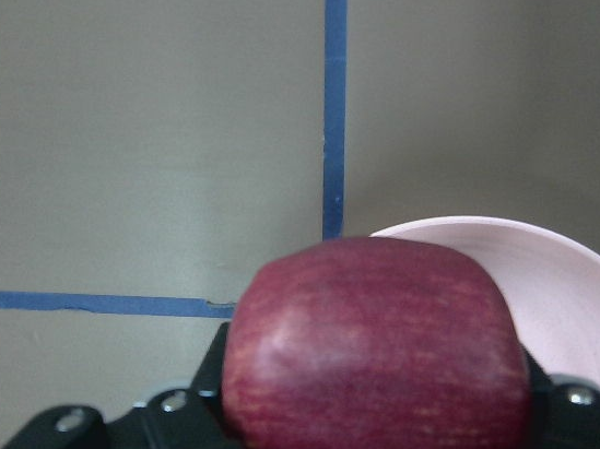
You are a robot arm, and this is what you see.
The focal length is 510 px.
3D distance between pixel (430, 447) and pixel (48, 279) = 0.23 m
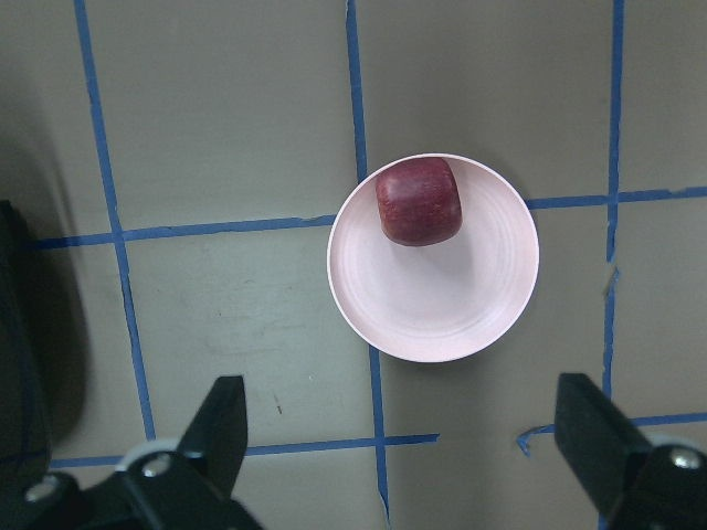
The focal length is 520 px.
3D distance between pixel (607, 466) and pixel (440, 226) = 0.31 m
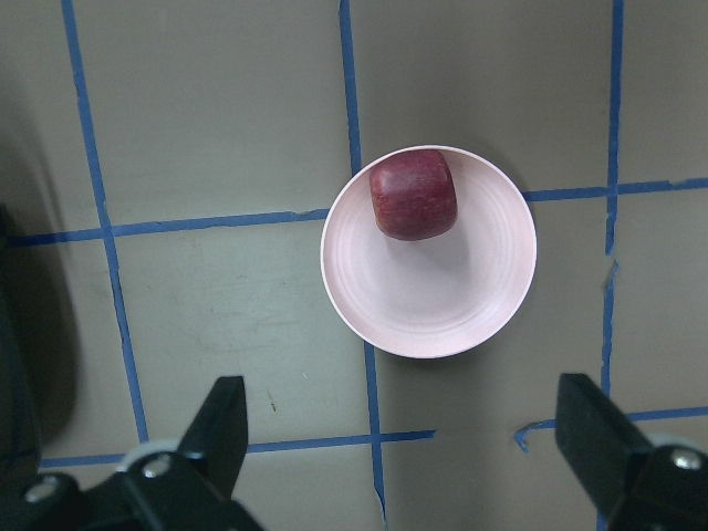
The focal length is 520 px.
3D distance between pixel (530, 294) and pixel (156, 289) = 0.36 m
